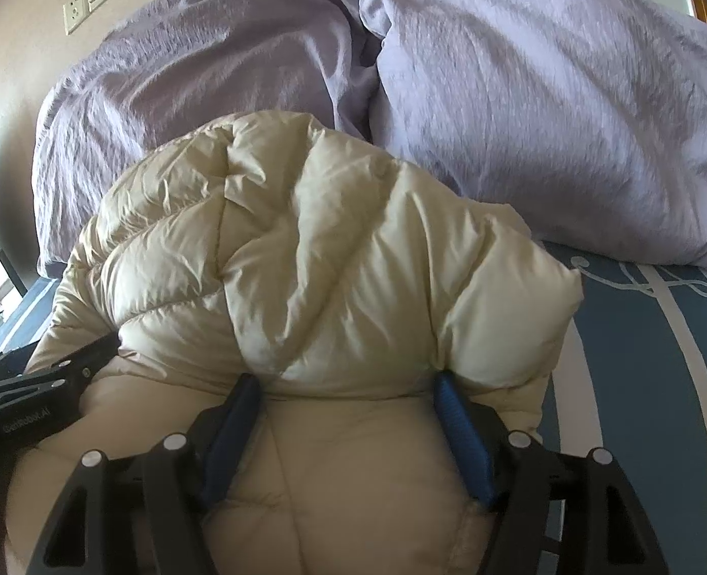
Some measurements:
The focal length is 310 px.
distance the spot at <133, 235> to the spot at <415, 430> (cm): 15.2
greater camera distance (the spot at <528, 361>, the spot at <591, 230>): spot at <591, 230>
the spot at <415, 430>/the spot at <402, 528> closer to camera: spot at <402, 528>
